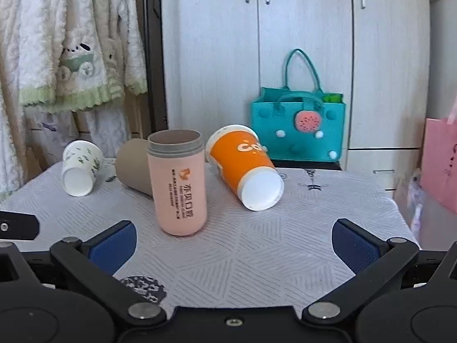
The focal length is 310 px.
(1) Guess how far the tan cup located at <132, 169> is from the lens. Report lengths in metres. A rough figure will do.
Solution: 0.42m.
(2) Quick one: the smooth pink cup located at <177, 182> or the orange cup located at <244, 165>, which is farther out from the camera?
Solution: The orange cup.
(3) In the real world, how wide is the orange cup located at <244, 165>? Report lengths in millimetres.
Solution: 72mm.
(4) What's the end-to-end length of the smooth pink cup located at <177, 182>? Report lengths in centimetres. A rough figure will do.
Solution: 12cm.
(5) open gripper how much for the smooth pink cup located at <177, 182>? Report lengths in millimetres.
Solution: 60mm.
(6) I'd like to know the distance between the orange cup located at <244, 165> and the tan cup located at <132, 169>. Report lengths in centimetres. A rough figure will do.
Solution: 16cm.
